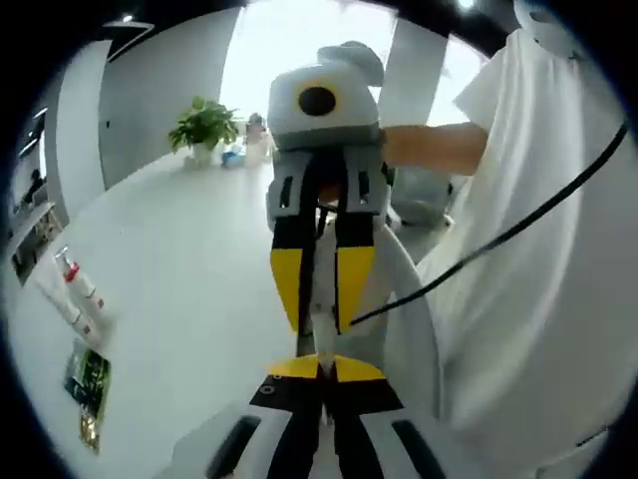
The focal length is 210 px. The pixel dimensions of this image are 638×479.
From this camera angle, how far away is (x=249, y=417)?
53 millimetres

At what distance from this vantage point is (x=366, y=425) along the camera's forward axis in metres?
0.05

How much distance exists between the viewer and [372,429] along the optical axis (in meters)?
0.05

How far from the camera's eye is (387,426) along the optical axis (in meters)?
0.05
